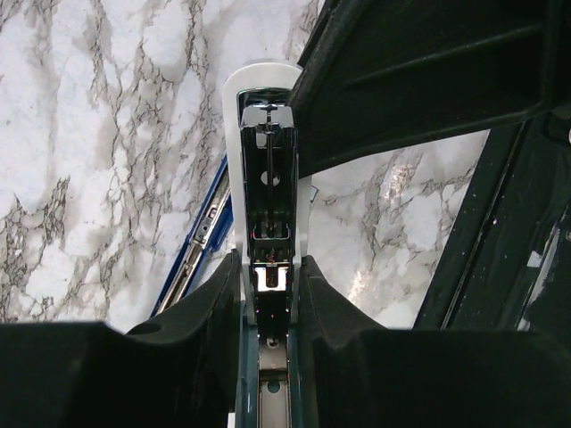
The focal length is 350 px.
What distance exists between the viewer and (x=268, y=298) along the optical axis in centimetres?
13.0

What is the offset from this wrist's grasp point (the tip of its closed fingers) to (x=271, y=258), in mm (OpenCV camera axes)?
(1, -5, -26)

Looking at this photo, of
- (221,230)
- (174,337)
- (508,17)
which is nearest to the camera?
(174,337)

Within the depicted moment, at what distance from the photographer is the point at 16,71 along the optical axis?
345mm

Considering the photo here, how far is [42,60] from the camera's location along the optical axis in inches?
13.56

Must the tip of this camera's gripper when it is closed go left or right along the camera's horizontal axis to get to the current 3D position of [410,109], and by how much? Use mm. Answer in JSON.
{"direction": "right", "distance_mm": 43}

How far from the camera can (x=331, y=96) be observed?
0.10 metres

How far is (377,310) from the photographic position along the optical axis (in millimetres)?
349

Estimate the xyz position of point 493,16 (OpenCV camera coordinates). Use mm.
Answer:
(53, -52, 88)

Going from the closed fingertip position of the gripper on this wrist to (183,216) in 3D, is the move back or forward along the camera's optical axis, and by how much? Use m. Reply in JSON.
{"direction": "forward", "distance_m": 0.198}

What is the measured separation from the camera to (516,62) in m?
0.09

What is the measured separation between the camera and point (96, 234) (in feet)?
1.14

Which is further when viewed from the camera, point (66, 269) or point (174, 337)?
point (66, 269)

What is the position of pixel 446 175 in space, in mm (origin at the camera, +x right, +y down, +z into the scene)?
(157, -43, 345)

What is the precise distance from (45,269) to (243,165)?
340 mm

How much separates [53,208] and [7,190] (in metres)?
0.05

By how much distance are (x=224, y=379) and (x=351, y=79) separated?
89 millimetres

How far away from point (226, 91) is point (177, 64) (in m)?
0.28

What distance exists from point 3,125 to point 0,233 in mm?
108

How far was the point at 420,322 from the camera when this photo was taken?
0.35 metres

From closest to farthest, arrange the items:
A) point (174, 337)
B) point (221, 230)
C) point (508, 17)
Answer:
point (174, 337)
point (508, 17)
point (221, 230)

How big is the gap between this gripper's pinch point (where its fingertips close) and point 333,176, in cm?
21.2

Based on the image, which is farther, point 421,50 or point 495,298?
point 495,298

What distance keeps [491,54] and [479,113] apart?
1.6 centimetres

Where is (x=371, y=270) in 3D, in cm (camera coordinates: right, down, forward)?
(8.3, 5.2, 34.8)

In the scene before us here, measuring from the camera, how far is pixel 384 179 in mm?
345
